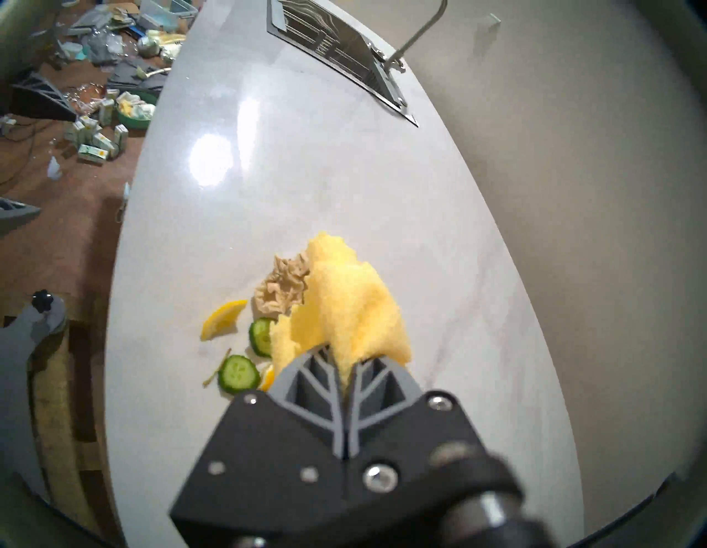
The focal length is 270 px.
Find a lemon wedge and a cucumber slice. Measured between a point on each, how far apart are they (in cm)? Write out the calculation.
Lemon wedge: pixel (224, 316), depth ~ 17.8 cm
Cucumber slice: pixel (239, 375), depth ~ 17.0 cm
Offset across the image ~ 4.0 cm
Depth offset = 17.8 - 17.0 = 0.8 cm
Distance = sqrt(offset across the image**2 + depth offset**2) = sqrt(4.0**2 + 0.8**2) = 4.1 cm
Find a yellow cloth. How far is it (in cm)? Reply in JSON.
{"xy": [349, 311], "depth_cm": 10.1}
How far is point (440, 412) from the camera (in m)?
0.066
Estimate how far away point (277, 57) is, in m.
0.395
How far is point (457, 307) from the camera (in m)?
0.406
